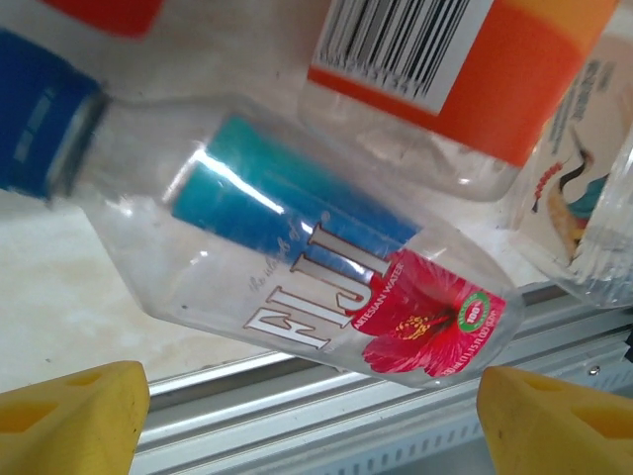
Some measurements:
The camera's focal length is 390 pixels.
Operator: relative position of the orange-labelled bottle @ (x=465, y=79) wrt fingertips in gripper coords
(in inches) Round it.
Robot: right: 1; up: 3; forward: 0
